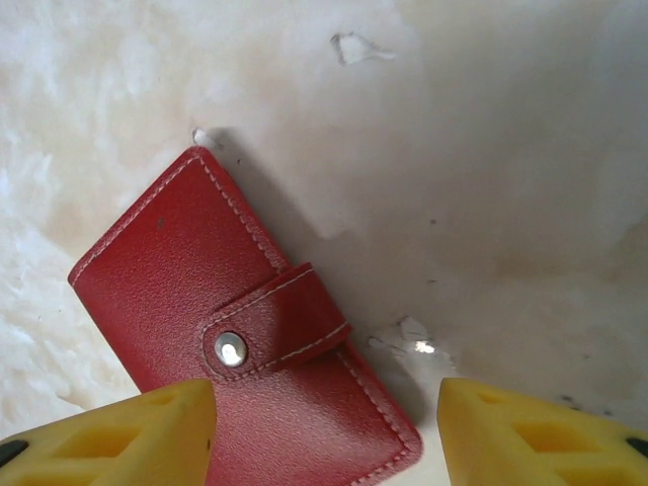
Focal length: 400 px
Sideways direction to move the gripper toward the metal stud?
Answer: left
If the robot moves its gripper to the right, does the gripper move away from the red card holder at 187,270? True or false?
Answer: True
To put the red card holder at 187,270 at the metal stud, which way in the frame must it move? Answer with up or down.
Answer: down
